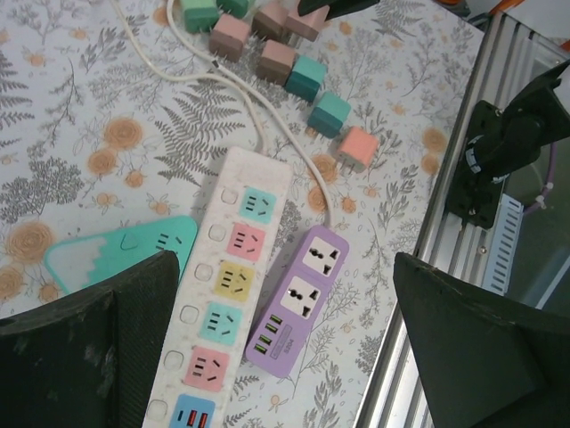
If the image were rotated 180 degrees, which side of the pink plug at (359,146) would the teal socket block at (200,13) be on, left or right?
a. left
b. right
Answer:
b. right
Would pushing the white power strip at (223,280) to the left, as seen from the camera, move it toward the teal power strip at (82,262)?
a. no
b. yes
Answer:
b. yes
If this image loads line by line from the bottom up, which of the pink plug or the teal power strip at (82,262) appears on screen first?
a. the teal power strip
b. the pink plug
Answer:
a. the teal power strip
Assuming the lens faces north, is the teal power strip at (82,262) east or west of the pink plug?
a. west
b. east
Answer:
a. west
